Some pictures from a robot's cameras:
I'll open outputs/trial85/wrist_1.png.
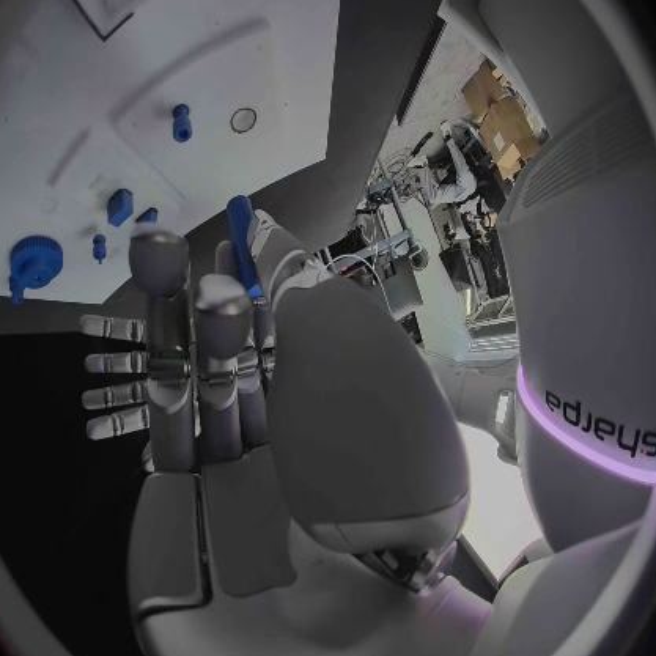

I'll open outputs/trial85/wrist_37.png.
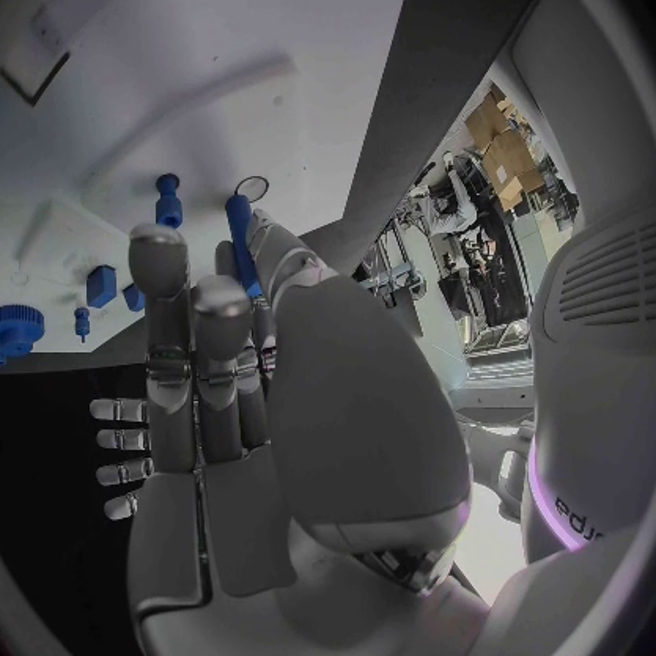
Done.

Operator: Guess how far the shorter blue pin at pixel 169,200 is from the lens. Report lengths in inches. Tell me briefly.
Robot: Maybe 2.8 in.
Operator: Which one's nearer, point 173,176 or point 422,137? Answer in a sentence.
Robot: Point 173,176 sits closer.
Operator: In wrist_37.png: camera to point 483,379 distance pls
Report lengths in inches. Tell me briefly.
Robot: Roughly 122.5 in from the viewpoint.
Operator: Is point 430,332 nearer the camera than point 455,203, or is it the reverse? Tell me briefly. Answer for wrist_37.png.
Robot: Point 455,203.
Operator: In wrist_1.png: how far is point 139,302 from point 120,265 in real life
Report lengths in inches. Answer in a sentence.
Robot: It's about 6.3 in.
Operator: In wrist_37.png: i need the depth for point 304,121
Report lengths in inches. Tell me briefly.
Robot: Roughly 3.5 in from the viewpoint.
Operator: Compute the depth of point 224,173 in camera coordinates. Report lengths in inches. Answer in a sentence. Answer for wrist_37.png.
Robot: I'd estimate 3.6 in.
